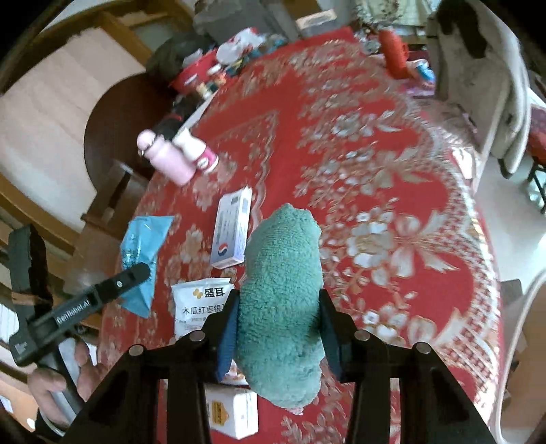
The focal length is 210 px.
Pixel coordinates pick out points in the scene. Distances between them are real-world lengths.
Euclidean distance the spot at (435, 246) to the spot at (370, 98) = 30 cm
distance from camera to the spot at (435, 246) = 16 cm
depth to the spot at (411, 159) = 21 cm
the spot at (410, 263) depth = 16 cm
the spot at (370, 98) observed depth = 29 cm
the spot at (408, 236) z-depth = 18 cm
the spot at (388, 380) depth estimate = 5 cm
